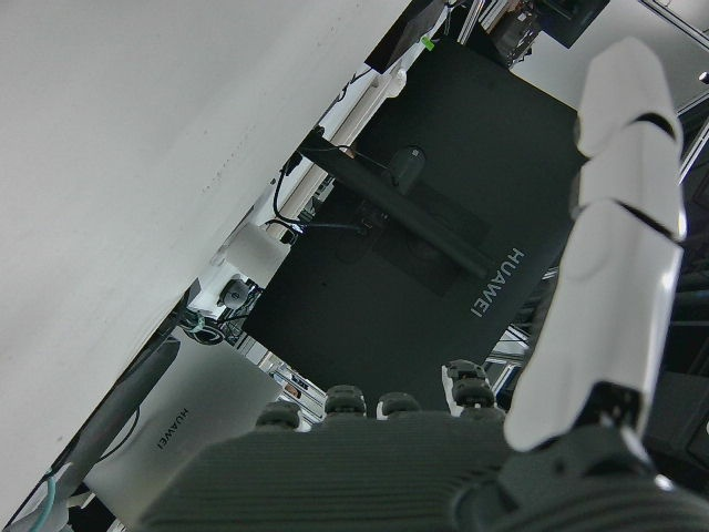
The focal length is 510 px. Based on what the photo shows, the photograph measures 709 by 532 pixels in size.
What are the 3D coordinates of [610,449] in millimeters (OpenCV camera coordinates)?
(37, 26, 74)

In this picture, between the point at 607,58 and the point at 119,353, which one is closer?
the point at 607,58

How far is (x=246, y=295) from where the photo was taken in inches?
42.06

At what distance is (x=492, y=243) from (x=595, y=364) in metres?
0.649

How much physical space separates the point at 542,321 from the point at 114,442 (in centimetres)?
85.0

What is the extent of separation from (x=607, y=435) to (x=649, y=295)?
23mm

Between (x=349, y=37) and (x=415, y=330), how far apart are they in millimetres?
401

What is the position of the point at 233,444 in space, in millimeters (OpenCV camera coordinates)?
(-24, 34, 101)

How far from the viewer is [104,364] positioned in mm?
429

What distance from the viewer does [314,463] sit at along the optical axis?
9.5cm

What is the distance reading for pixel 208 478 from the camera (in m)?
0.094

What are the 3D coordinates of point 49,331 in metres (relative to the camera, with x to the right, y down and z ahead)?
(-0.183, 0.037, 0.305)

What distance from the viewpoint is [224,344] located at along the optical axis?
2.690 feet

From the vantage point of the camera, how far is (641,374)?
0.077m

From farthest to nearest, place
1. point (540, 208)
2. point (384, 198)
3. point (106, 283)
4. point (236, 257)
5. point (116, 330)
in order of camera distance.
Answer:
point (236, 257)
point (540, 208)
point (384, 198)
point (116, 330)
point (106, 283)

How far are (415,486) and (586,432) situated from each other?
31 mm

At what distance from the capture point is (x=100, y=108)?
0.221 metres

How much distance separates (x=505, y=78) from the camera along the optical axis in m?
0.737

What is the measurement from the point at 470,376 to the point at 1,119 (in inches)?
7.51

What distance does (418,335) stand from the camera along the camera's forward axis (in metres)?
0.715

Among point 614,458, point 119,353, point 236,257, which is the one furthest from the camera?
point 236,257

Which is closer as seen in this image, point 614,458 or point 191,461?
point 614,458

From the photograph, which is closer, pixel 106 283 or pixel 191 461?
pixel 191 461
